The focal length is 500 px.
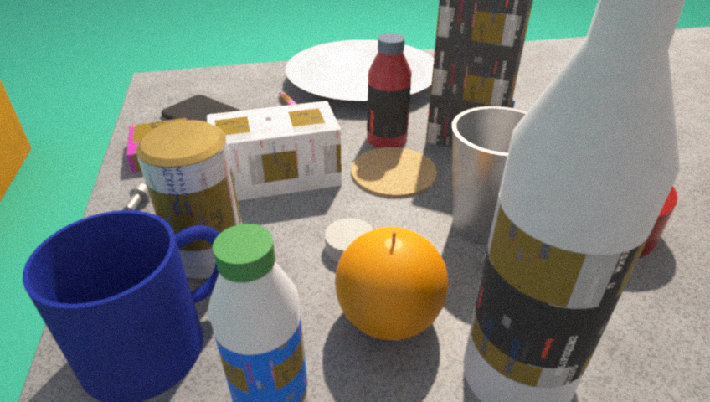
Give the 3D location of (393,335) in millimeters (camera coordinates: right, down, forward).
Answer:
(27, 94, 346)

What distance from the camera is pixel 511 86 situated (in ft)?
1.729

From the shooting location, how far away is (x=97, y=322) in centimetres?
28.6

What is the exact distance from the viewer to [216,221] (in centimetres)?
39.4

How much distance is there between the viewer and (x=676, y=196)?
44.1 cm

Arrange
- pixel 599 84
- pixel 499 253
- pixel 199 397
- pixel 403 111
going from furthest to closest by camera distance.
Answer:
pixel 403 111 → pixel 199 397 → pixel 499 253 → pixel 599 84

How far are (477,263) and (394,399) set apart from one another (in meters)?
0.155

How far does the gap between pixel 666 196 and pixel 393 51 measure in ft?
1.189

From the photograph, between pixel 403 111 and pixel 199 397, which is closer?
pixel 199 397

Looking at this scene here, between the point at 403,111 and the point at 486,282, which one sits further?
the point at 403,111

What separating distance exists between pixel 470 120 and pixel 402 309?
203 millimetres

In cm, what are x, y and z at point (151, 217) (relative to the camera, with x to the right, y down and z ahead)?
(-13.9, 1.1, 34.0)

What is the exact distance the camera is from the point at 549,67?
2.614 ft

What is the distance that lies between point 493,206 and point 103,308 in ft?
0.998

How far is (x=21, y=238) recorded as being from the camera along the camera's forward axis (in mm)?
1379

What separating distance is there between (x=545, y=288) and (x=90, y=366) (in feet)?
0.901

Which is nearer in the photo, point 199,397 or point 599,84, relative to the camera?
point 599,84

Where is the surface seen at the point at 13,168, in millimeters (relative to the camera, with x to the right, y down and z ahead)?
(-1106, -105, 1612)

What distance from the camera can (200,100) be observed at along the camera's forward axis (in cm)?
68.6

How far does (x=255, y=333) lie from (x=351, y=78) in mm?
560

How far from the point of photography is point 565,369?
11.43 inches

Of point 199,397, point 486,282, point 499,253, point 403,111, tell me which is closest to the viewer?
point 499,253

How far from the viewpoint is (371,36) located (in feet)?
8.799
